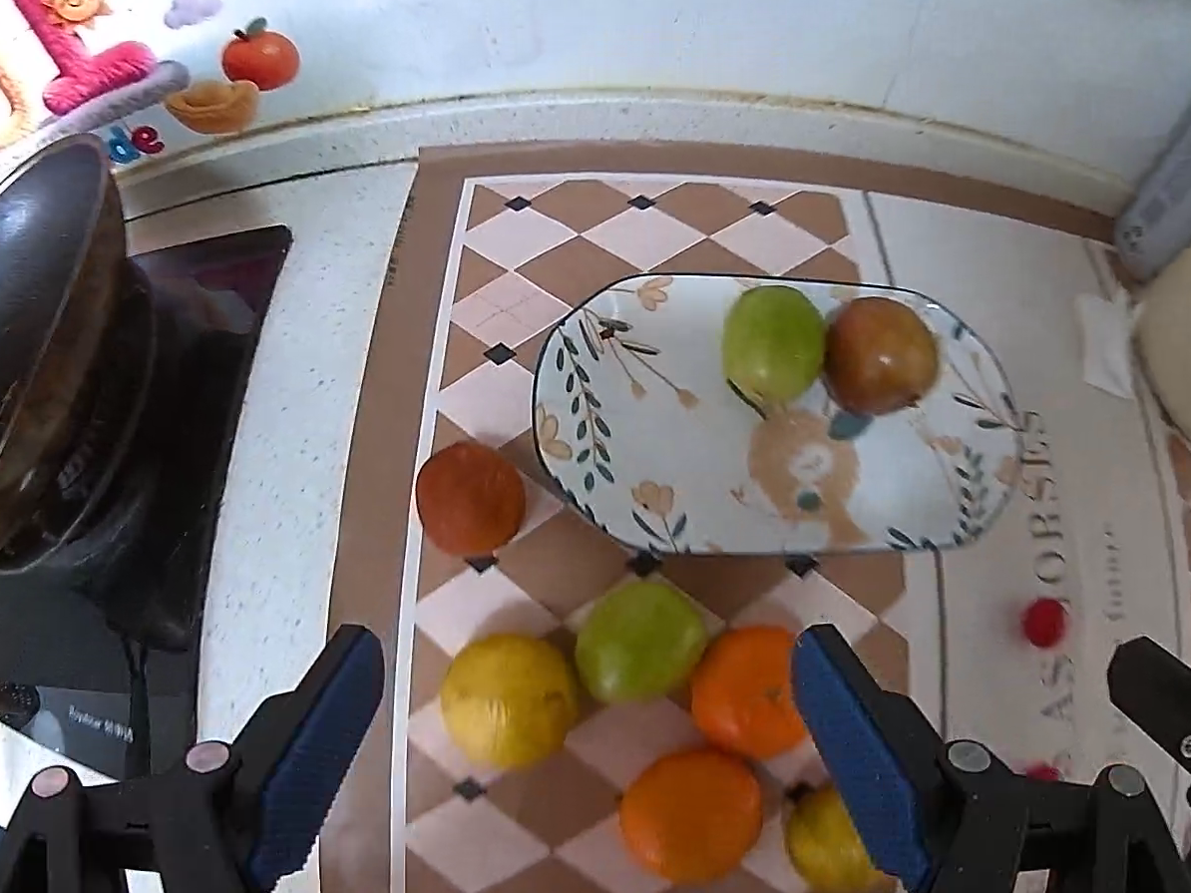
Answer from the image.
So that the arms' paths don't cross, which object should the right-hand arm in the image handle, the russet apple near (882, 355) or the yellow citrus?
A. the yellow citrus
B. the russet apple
B

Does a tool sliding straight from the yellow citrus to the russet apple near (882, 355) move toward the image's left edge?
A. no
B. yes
A

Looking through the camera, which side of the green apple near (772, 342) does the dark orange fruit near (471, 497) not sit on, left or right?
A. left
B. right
B

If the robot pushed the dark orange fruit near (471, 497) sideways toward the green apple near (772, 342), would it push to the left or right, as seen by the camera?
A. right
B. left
A

